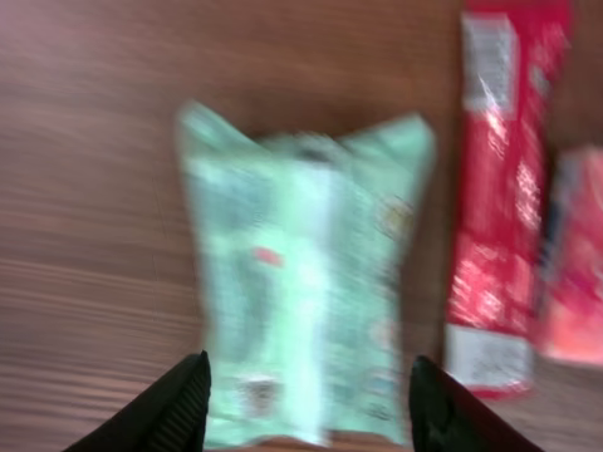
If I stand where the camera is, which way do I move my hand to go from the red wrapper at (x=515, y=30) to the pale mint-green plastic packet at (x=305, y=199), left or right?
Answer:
left
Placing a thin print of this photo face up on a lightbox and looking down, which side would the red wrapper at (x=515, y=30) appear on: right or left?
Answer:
right
